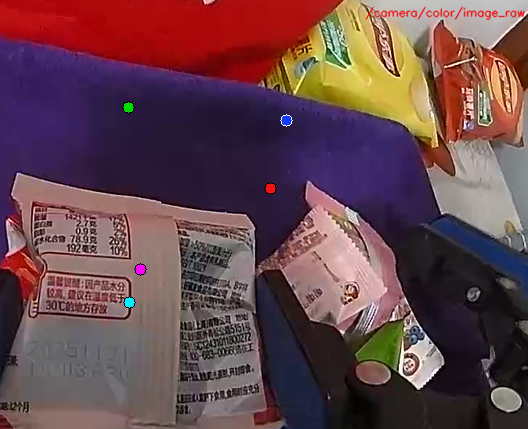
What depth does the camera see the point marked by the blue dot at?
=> 0.275 metres
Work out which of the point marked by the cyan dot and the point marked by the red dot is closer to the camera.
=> the point marked by the cyan dot
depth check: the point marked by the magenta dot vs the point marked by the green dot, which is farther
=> the point marked by the green dot
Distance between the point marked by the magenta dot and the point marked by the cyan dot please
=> 0.008 metres
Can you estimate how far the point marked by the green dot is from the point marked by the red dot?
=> 0.093 metres
